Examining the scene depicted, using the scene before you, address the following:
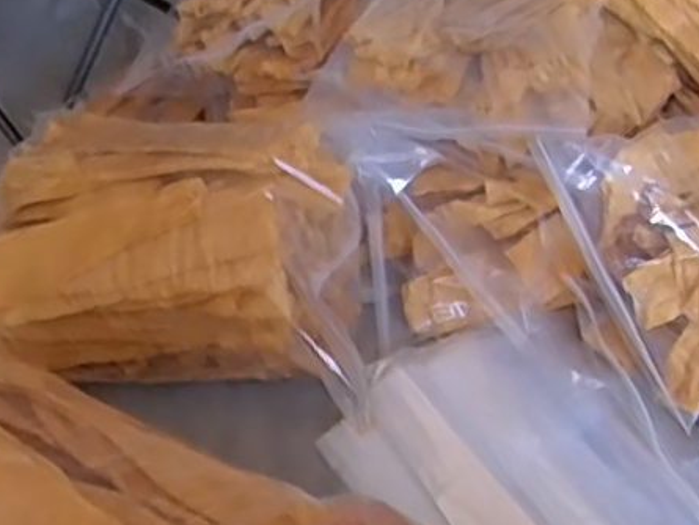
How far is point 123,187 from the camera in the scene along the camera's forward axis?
36.02 inches

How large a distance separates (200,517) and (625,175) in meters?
0.566

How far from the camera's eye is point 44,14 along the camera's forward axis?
1.577 metres

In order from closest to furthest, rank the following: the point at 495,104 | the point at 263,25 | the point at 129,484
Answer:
the point at 129,484 < the point at 495,104 < the point at 263,25

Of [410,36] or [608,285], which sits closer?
[608,285]

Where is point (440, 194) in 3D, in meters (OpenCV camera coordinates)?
(0.103, -0.077, 1.030)

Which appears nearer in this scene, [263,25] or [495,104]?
[495,104]

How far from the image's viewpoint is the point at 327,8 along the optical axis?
3.813 ft

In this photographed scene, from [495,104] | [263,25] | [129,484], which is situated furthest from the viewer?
[263,25]

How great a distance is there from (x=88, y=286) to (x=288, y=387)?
225mm

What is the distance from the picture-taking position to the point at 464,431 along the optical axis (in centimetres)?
93.2

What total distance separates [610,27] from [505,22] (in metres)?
0.245

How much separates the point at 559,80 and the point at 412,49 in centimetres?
17.1

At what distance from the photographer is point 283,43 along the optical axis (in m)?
1.147

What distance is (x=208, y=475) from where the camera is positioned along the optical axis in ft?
2.054

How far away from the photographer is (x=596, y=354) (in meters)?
0.991

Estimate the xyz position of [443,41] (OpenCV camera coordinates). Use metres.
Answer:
(0.107, -0.250, 1.035)

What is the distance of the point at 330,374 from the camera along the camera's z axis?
0.854m

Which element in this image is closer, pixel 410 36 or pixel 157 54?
pixel 410 36

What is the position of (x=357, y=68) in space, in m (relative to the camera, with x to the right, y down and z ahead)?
(0.010, -0.228, 1.084)

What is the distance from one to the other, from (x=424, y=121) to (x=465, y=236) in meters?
0.141

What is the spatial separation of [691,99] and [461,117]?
354mm

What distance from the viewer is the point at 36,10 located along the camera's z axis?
5.163 ft
